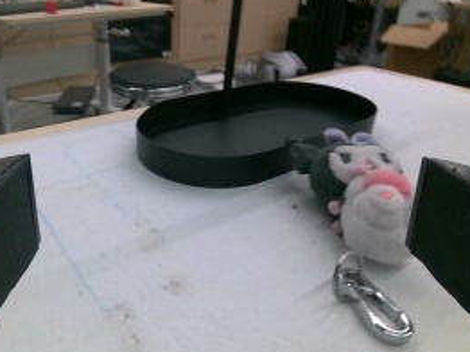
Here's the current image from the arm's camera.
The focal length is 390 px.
- Looking at a transparency of this image from its reverse side, is the plush toy to the right or left?
- left
- To get the plush toy out of the picture by the shortest sideways route, do I slide it right or left?
- right
